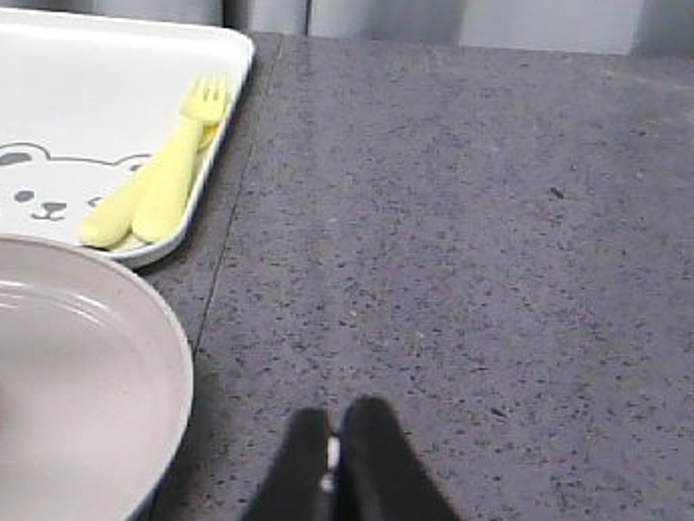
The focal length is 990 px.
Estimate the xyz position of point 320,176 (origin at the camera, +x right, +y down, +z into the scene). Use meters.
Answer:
(-0.014, -0.046, 0.534)

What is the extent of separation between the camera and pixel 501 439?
384 mm

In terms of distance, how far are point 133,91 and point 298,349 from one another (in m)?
0.248

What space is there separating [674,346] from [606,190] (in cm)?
13.0

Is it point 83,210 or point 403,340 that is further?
point 83,210

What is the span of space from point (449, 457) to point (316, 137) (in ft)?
0.815

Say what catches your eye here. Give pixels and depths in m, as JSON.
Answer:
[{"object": "plate", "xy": [59, 455], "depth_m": 0.362}]

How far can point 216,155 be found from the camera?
528 mm

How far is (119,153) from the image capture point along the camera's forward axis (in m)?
0.533

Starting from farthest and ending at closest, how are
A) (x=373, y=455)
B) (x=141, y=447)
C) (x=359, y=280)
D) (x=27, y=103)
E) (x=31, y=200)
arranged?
(x=27, y=103) > (x=31, y=200) > (x=359, y=280) > (x=141, y=447) > (x=373, y=455)

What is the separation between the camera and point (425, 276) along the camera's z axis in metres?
0.466

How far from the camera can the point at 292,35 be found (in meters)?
0.691

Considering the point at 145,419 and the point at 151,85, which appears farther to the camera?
the point at 151,85

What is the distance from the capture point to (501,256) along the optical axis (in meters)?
0.482

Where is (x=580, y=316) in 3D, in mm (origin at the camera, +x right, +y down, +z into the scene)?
(104, 25, 448)

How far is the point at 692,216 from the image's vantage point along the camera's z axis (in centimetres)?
52.3

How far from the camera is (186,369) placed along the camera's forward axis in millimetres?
364

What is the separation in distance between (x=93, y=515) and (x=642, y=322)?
251 millimetres
